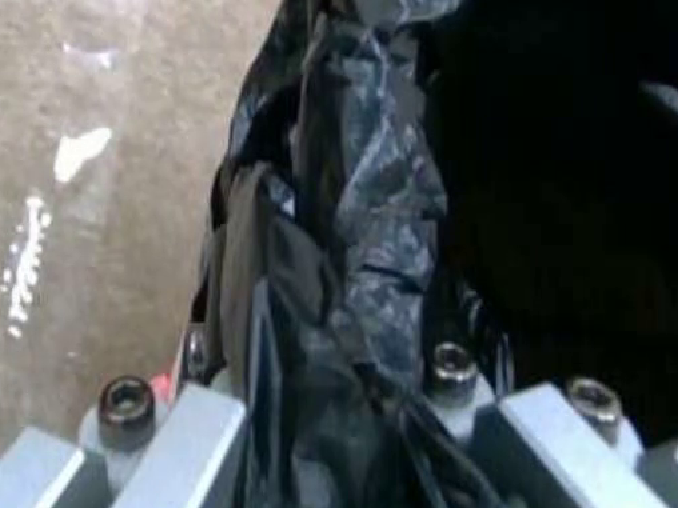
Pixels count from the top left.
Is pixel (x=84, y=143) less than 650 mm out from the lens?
yes

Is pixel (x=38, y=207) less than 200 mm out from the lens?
no

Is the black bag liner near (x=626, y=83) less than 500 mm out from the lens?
yes

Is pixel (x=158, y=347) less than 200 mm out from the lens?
no

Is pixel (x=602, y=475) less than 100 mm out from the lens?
yes

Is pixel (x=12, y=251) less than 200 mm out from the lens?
no

